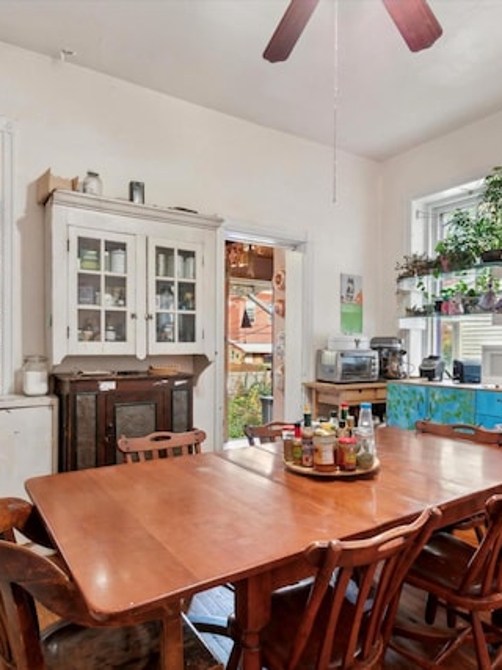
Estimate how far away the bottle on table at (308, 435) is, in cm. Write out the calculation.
Opposite edges: (307, 403), (307, 466)
Real size ≈ 23.4 cm
Apparent size = 466 - 403 = 63 px
Focal length ≈ 480 px
Distance from the camera = focal length * real size / apparent size = 480 * 23.4 / 63 = 178.3 cm
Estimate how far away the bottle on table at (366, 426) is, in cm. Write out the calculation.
Opposite edges: (363, 402), (367, 453)
Real size ≈ 19.4 cm
Apparent size = sqrt((367 - 363)^2 + (453 - 402)^2) = 51 px
Distance from the camera = focal length * real size / apparent size = 480 * 19.4 / 51 = 182.6 cm
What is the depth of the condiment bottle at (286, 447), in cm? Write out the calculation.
Opposite edges: (287, 428), (287, 462)
Real size ≈ 13.3 cm
Apparent size = 462 - 428 = 34 px
Distance from the camera = focal length * real size / apparent size = 480 * 13.3 / 34 = 187.8 cm
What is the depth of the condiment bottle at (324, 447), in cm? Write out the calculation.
Opposite edges: (324, 430), (323, 471)
Real size ≈ 15.1 cm
Apparent size = sqrt((324 - 323)^2 + (471 - 430)^2) = 41 px
Distance from the camera = focal length * real size / apparent size = 480 * 15.1 / 41 = 176.8 cm
